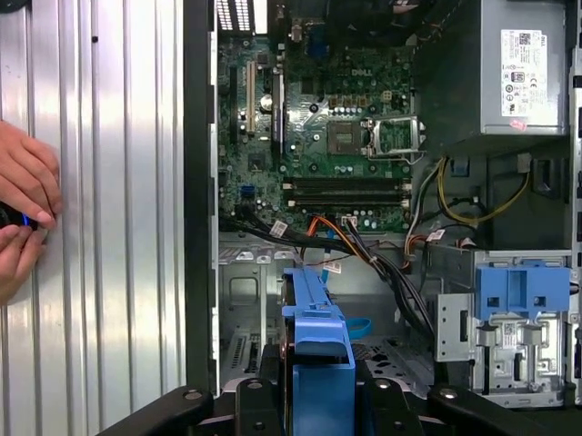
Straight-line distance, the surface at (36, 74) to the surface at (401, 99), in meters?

Roughly 0.464m.

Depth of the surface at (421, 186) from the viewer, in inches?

Roughly 18.1in from the viewpoint.

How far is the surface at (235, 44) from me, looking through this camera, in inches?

Estimated at 17.6in.

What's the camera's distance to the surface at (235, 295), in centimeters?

Roughly 46.8cm.

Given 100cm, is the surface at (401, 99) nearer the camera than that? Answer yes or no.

yes

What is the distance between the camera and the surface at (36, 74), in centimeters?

Close to 45.2cm.

